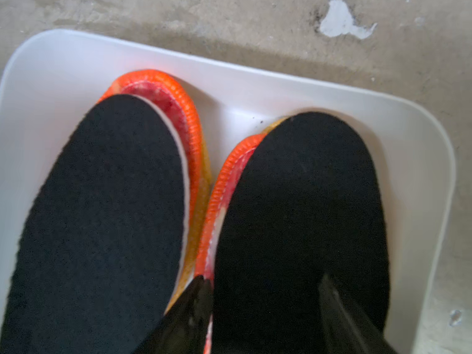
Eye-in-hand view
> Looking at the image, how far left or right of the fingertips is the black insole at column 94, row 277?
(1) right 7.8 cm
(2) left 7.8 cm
2
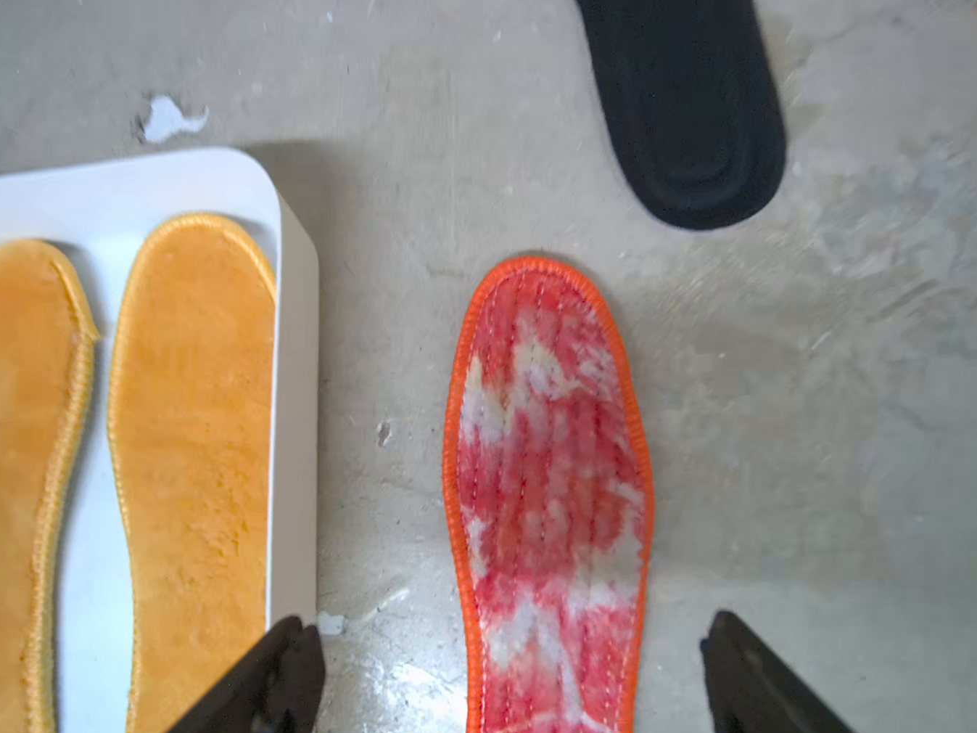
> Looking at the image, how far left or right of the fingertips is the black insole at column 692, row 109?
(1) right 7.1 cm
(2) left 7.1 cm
1
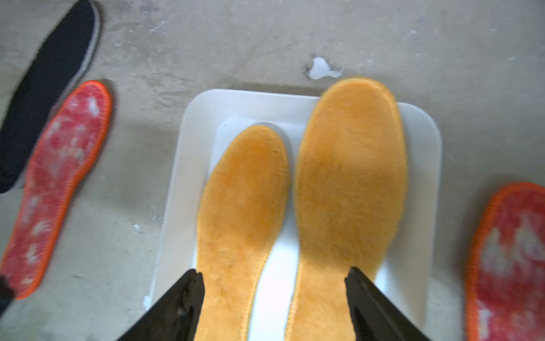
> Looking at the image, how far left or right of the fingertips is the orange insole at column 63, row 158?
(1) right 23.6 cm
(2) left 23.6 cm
2
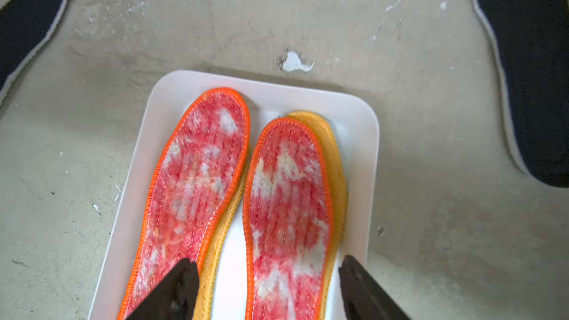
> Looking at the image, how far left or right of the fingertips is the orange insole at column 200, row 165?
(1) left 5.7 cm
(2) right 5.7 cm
1
